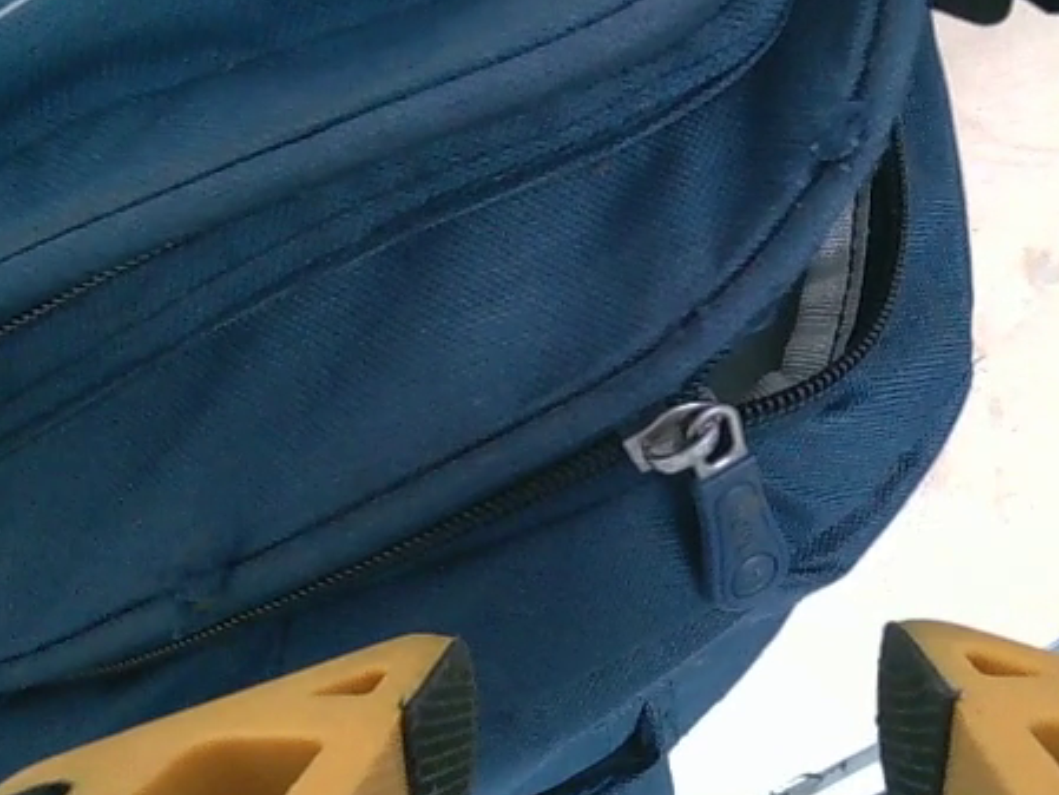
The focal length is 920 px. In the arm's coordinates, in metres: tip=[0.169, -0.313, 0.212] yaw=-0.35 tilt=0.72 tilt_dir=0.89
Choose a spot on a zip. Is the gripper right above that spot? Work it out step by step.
Zip: pixel (557, 480)
Spot straight below the gripper: (593, 634)
Offset right in the image ≈ -0.008 m
Offset up in the image ≈ 0.021 m
Image right, in the arm's axes = (cos(yaw), sin(yaw)) = (cos(-0.35), sin(-0.35)) = (0.939, -0.343)
Image up, in the arm's axes = (-sin(yaw), cos(yaw)) = (0.343, 0.939)
Move = offset right × image right + offset up × image up = -0.008 × (0.939, -0.343) + 0.021 × (0.343, 0.939) = (0.000, 0.022) m
Target = tip + move = (0.169, -0.313) + (0.000, 0.022) = (0.169, -0.291) m
Length of the move = √(0.000² + 0.022²) = 0.022 m
Lined up (within 0.02 m)? 0.022 ≥ 0.02, so no
